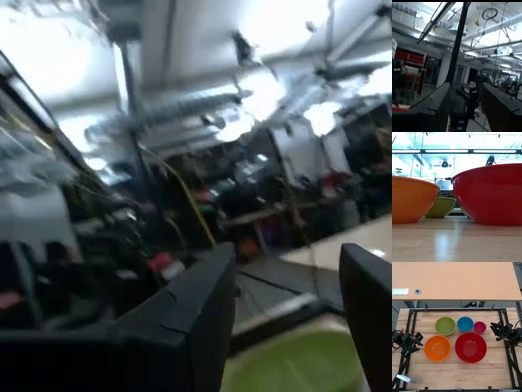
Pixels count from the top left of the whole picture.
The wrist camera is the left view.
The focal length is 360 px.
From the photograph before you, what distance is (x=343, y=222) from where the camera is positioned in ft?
12.684

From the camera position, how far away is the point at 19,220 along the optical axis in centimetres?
389.2

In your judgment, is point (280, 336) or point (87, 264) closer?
point (87, 264)

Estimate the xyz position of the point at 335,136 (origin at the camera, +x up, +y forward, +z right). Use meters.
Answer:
(0.766, 4.424, 1.790)

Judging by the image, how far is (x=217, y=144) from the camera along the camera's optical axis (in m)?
4.561

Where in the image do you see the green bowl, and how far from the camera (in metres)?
(304, 362), 0.518 metres

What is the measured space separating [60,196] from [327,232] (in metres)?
2.895

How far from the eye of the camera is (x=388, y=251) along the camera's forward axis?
960 millimetres

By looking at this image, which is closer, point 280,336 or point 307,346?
point 307,346

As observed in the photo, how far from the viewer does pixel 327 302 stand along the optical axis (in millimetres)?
797

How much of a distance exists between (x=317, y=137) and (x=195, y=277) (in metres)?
4.750

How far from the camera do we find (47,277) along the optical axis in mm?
614

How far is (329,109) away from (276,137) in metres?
0.790

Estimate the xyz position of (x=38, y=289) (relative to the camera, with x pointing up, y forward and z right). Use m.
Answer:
(-0.150, 0.623, -0.250)

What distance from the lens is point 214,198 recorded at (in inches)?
173.48

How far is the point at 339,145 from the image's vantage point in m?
4.387

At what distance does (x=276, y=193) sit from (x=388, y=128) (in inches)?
59.84

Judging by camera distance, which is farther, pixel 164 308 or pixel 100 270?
pixel 100 270
